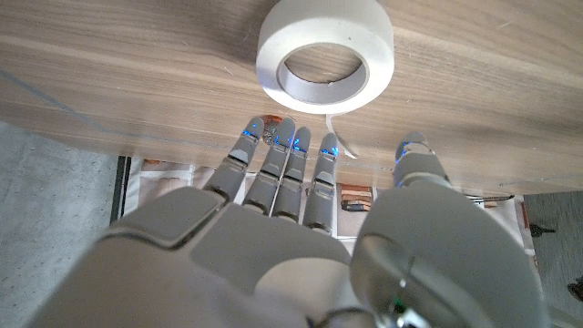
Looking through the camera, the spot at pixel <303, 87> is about 214 mm away.
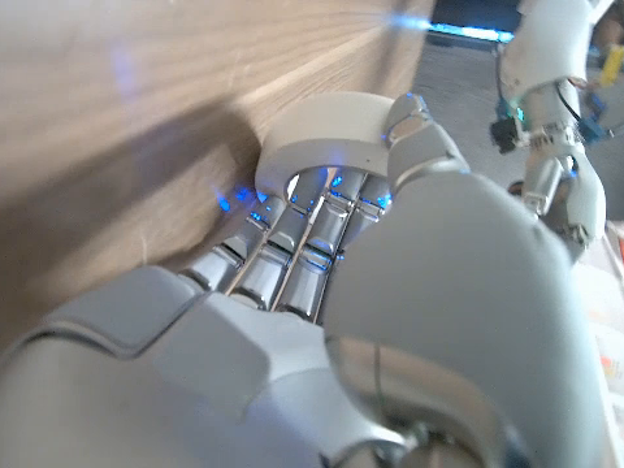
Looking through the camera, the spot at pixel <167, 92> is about 94 mm away.
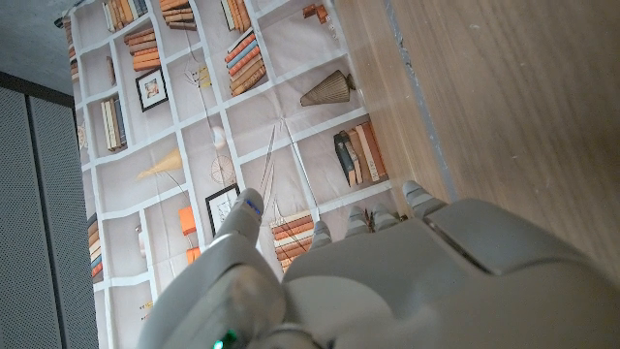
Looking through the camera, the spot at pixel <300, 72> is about 548 mm away.
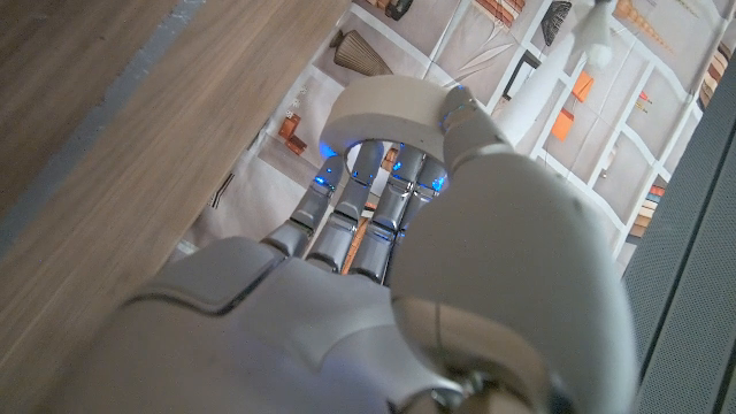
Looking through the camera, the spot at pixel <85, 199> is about 221 mm away.
